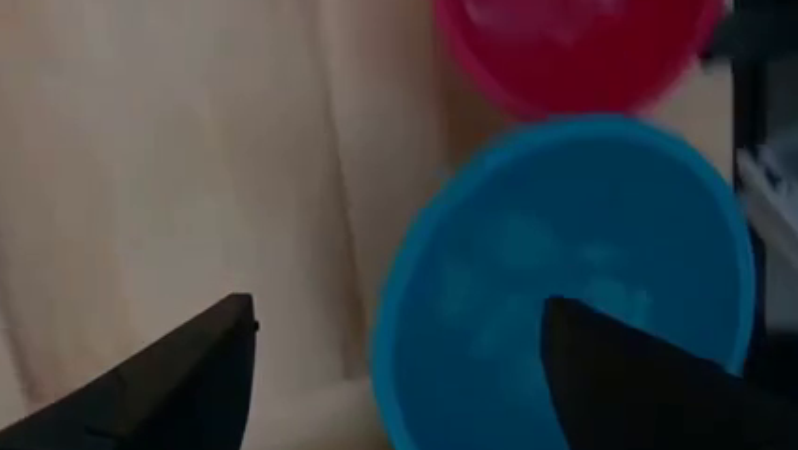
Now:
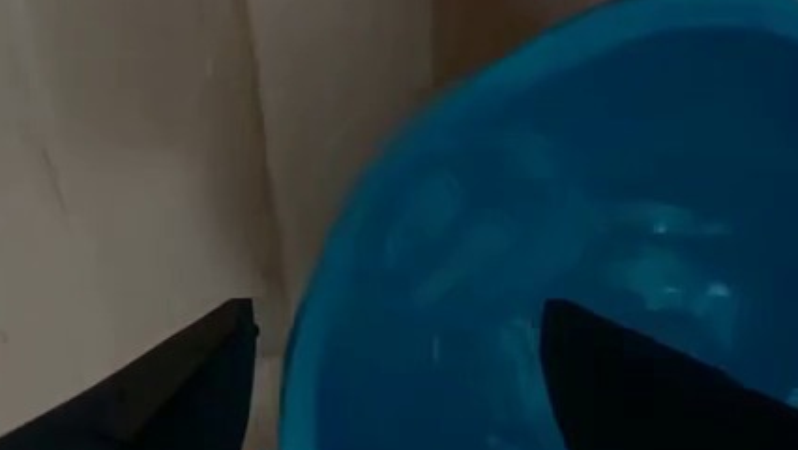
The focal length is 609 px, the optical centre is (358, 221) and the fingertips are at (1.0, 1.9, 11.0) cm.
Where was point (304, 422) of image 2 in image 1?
[390, 398]
